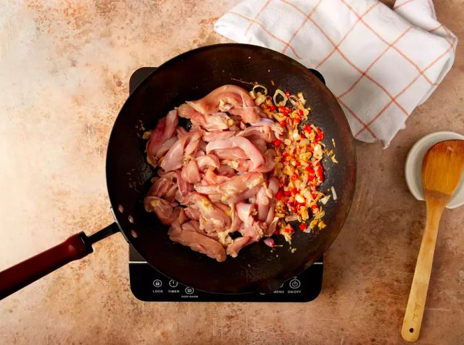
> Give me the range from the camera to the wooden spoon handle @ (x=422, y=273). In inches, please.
33.5 in
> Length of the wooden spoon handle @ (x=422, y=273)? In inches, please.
8.0 in
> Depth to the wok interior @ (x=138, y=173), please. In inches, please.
32.5 in
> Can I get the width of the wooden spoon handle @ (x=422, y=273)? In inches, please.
0.8 in
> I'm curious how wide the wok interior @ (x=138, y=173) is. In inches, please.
13.2 in
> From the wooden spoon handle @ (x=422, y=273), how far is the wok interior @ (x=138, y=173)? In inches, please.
16.7 in
